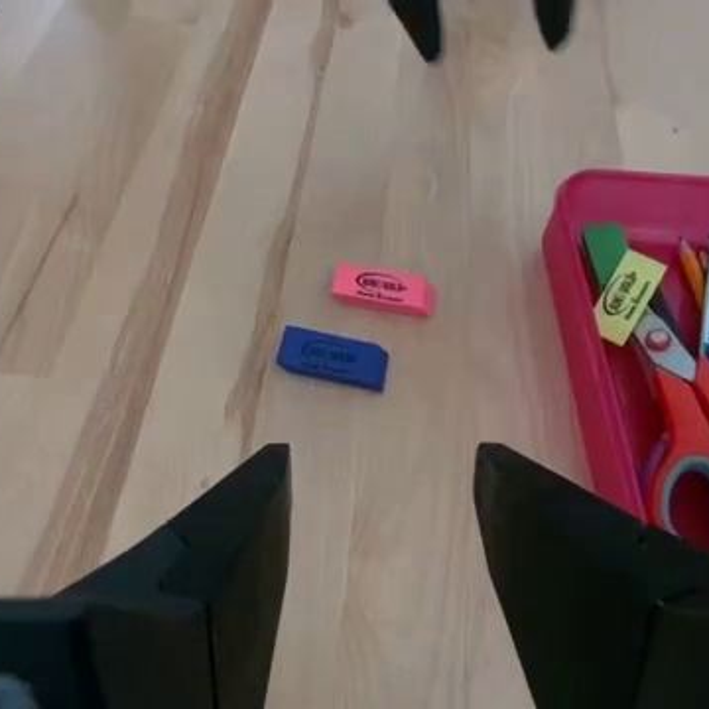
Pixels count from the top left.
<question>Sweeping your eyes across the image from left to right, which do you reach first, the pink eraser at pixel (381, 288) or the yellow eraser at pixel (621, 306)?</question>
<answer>the pink eraser</answer>
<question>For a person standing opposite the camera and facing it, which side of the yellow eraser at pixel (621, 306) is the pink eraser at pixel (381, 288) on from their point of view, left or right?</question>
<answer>right</answer>
